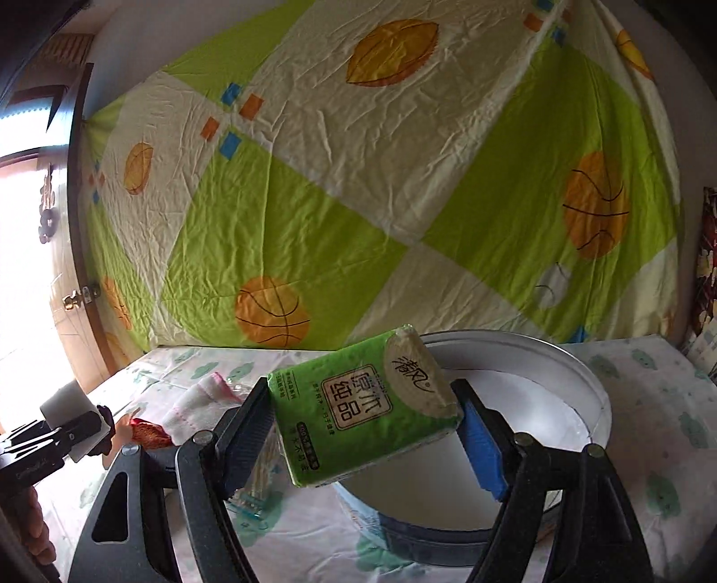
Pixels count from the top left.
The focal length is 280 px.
Compute the depth of the surface at (293,102) in camera coordinates. Answer in cm.
Answer: 31
For this image, is the surface at (330,376) less than 8 centimetres away from the camera?
Answer: no
Give the depth of the surface at (470,360) relative to the camera. Answer in cm.
Answer: 34
So how far away from us is the surface at (290,193) in this picture in cm?
Answer: 36
Please compute the straight-line distance between the surface at (489,298) and the surface at (330,376). Answer in cm.
Answer: 35
Calculate the distance from the surface at (470,360) to the surface at (293,102). Answer in cm.
Answer: 44
